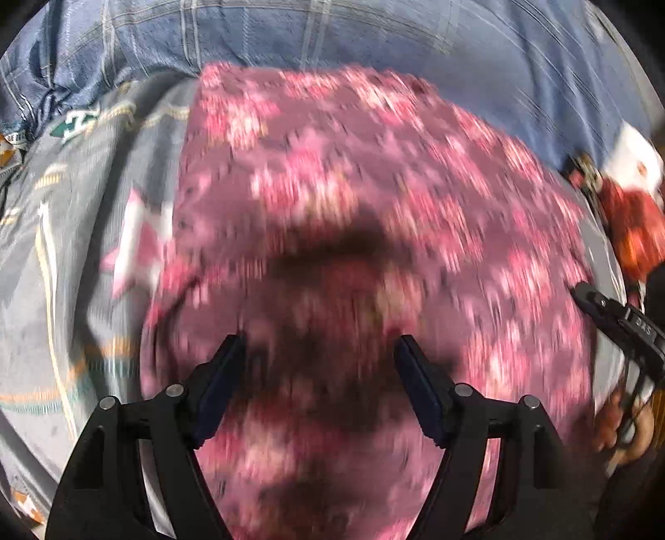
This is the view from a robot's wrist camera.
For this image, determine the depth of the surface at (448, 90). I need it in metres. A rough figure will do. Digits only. 0.22
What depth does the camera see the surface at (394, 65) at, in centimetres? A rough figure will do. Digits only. 20
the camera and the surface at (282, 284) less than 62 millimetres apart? No
